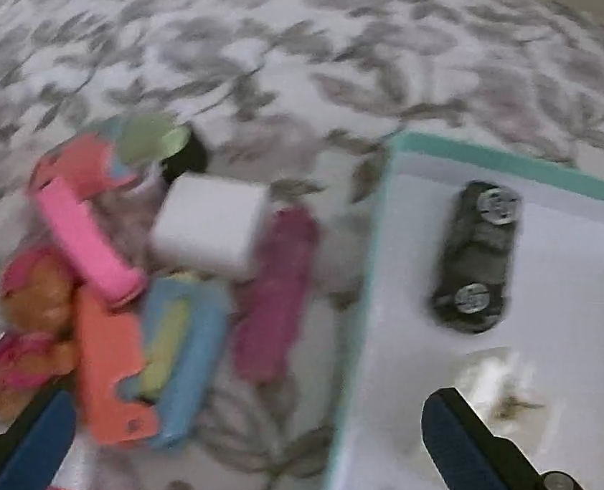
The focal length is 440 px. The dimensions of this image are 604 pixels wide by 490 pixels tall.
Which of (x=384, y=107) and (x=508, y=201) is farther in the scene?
(x=384, y=107)

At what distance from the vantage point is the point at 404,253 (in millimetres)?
203

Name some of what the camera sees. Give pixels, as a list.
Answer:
- tray (381, 275)

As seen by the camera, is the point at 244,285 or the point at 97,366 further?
the point at 244,285

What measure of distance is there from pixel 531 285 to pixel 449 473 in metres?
0.13

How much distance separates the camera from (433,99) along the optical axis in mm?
256

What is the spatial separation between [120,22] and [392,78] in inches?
9.03

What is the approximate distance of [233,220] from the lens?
185mm

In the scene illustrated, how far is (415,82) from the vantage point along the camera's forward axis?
10.28 inches

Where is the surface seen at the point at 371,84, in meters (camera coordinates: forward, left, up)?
(0.261, -0.045, 0.100)

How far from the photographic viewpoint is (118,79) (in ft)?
0.90

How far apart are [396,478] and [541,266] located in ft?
0.41

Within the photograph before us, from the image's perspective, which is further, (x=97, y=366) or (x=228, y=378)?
(x=228, y=378)

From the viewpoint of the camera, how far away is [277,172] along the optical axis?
9.05 inches

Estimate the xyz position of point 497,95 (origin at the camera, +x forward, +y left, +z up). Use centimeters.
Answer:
(26.1, -13.1, 9.8)

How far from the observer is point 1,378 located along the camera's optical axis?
0.491ft

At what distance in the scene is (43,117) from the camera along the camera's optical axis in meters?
0.26

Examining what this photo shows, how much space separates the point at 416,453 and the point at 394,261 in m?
0.09
